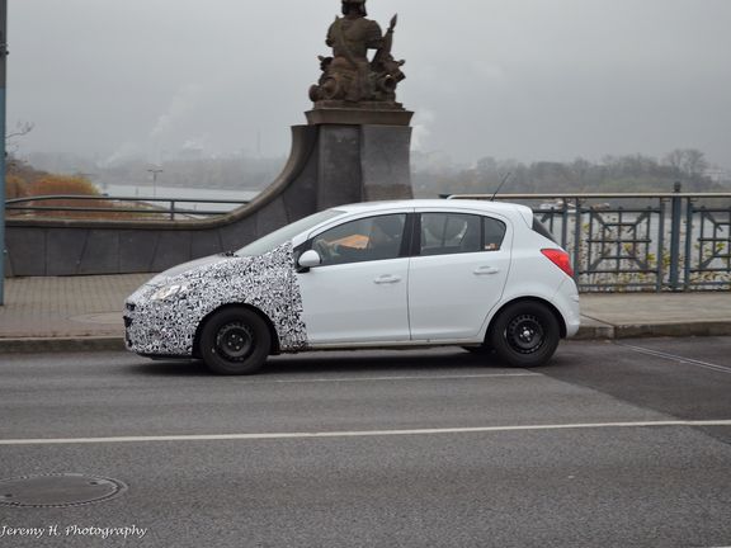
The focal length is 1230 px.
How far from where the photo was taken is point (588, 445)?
831 centimetres

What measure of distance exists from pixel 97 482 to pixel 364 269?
5.20 m

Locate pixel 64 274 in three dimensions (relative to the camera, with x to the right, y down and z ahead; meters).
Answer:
(-5.13, 0.01, 20.82)

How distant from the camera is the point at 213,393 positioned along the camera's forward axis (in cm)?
1057

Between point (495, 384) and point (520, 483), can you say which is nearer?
point (520, 483)

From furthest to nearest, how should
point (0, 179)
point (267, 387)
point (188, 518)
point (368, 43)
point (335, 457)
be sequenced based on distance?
point (368, 43)
point (0, 179)
point (267, 387)
point (335, 457)
point (188, 518)

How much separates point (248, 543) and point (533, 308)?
6864 millimetres

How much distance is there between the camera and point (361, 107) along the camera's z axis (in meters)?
21.0

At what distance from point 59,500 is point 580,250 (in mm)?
12470

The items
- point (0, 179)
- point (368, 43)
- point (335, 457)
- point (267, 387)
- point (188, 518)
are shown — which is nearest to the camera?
point (188, 518)

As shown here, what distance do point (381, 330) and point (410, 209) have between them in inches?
50.3

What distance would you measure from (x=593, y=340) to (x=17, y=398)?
283 inches

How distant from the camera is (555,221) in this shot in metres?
18.0

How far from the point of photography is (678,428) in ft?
29.5

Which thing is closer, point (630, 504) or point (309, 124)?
point (630, 504)

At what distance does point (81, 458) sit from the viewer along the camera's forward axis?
7767 mm

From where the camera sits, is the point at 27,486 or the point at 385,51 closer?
the point at 27,486

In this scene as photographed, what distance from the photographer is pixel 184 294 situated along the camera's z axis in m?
11.4

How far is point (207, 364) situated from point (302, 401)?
173 centimetres

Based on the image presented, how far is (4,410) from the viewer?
967cm

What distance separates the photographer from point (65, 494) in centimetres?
680

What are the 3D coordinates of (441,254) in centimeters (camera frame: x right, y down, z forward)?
(75, -20, 1220)

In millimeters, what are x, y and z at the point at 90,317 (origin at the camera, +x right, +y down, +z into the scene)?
(-3494, 557, 15574)
